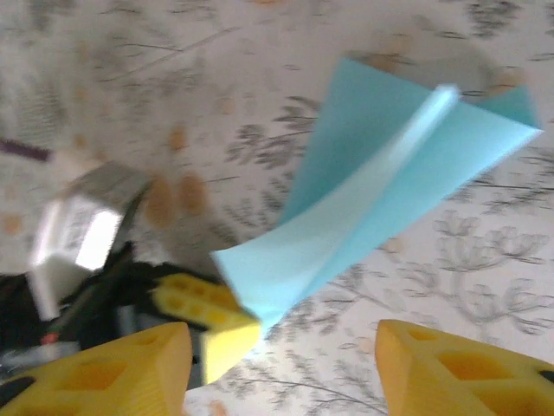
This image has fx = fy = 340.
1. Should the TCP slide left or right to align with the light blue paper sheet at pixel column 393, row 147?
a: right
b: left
a: right
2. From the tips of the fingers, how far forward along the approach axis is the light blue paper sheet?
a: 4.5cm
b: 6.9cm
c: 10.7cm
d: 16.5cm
b: 6.9cm
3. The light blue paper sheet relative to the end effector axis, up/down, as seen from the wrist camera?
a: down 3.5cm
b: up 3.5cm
b: up 3.5cm
